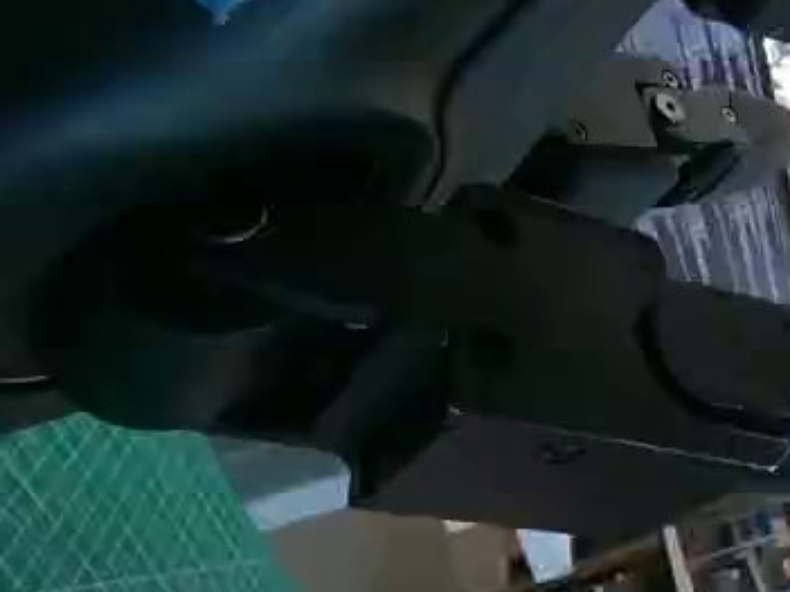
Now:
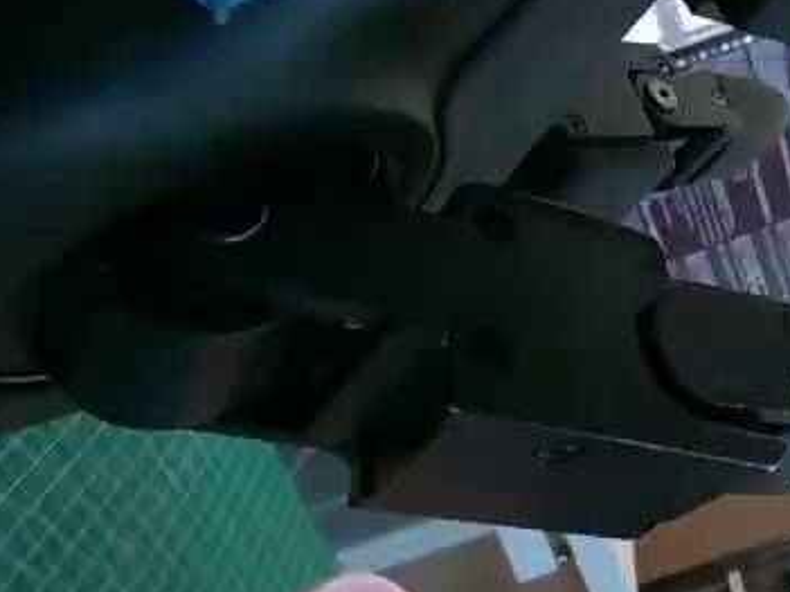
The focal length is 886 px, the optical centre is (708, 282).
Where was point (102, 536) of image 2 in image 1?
out of view
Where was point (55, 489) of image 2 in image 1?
out of view
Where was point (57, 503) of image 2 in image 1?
out of view
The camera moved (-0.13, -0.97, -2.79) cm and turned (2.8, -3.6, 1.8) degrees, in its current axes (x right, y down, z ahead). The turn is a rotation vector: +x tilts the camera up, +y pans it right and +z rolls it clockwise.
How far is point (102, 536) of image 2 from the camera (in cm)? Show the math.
In image 1: out of view, so can't triangulate
Estimated depth ≈ 30.2 cm
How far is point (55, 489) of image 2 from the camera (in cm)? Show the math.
In image 1: out of view, so can't triangulate
Estimated depth ≈ 28.7 cm
